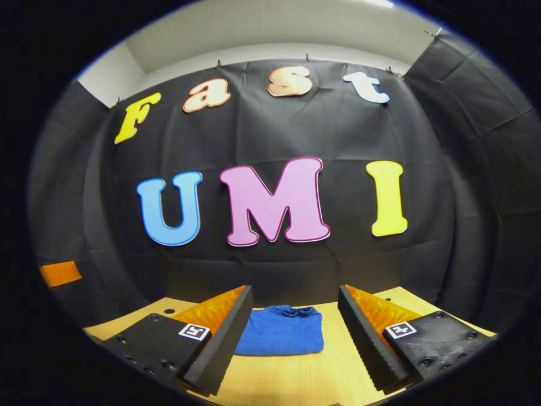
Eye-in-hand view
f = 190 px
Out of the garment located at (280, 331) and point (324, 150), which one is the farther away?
point (324, 150)
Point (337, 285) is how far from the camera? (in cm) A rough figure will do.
56
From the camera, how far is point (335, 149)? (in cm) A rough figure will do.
60
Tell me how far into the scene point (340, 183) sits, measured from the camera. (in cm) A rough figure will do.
58
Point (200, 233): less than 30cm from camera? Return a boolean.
False
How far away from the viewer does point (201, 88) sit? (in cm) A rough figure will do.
70
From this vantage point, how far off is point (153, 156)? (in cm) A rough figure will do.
64
